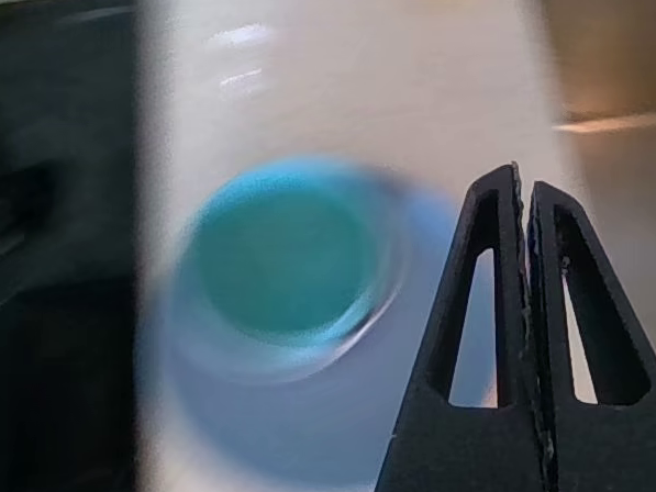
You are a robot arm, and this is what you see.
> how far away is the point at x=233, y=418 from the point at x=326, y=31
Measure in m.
0.30m.
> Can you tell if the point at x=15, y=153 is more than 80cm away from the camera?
No.
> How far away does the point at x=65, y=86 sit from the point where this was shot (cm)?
57cm.
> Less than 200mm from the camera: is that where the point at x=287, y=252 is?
No.
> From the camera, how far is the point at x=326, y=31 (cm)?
56cm.
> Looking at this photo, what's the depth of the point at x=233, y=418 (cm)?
42cm.
